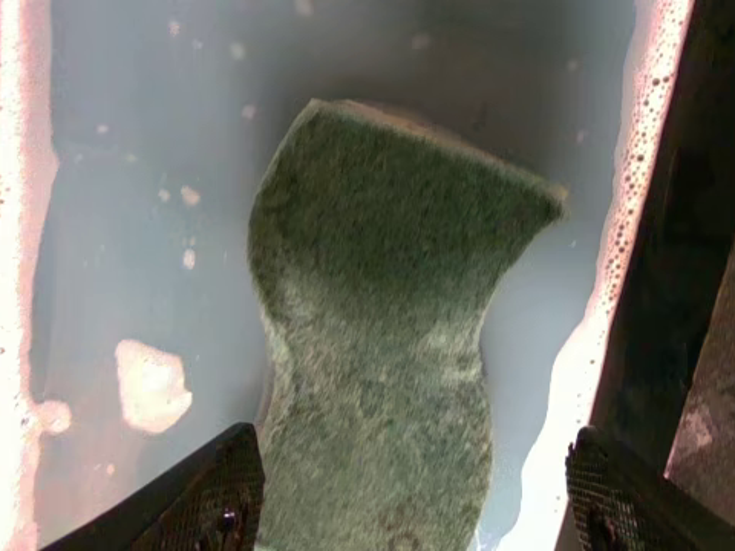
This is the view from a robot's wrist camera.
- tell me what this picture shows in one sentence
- a green, rough-textured scrubbing sponge with a narrow middle lies on a bluish-grey surface with pale foam around it, and two black gripper fingers reach in from the bottom.
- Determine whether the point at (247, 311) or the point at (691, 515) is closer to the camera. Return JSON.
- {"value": "point at (691, 515)"}
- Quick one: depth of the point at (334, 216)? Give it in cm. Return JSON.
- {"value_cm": 12.7}
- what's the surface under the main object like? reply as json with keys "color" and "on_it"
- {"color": "bluish grey", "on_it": "whitish-pink foam"}
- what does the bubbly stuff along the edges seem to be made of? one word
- foam
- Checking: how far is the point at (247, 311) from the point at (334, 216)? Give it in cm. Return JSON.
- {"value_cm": 3.9}
